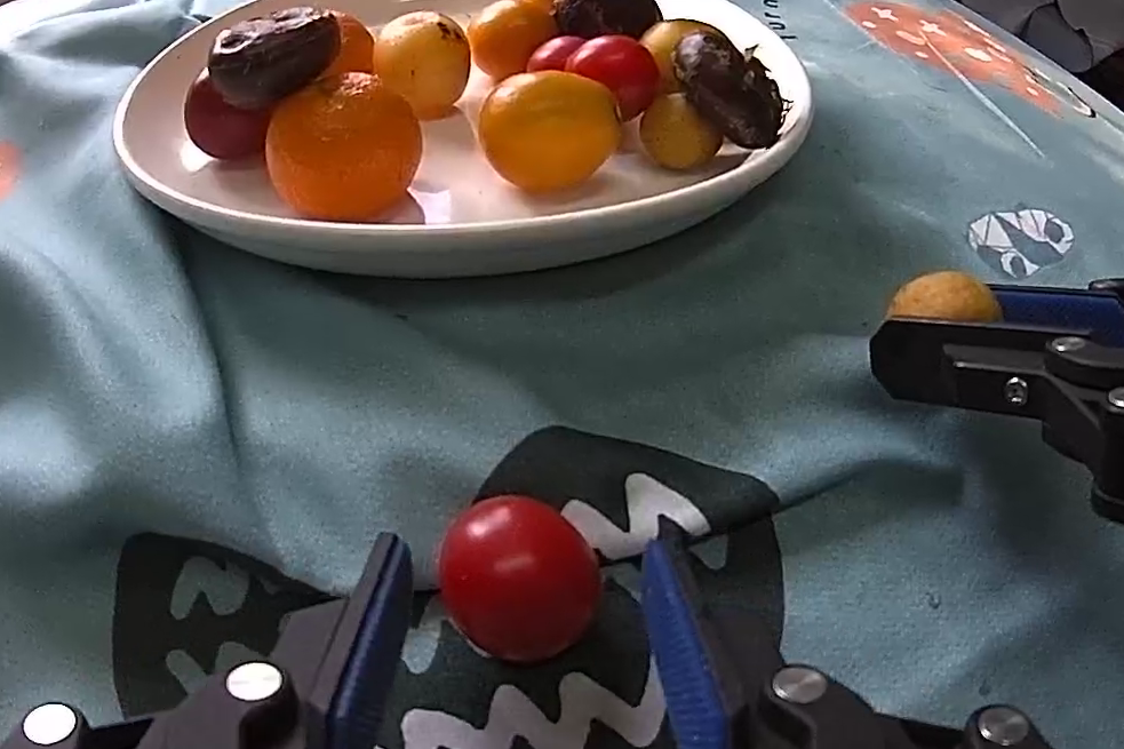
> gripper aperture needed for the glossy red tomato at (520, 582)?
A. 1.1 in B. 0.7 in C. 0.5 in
A. 1.1 in
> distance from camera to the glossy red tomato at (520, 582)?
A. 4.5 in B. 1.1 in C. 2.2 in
A. 4.5 in
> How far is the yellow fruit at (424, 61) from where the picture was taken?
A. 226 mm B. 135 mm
A. 226 mm
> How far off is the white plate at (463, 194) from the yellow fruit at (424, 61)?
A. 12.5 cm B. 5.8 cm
B. 5.8 cm
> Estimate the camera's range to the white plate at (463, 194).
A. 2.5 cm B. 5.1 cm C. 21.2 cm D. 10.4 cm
C. 21.2 cm
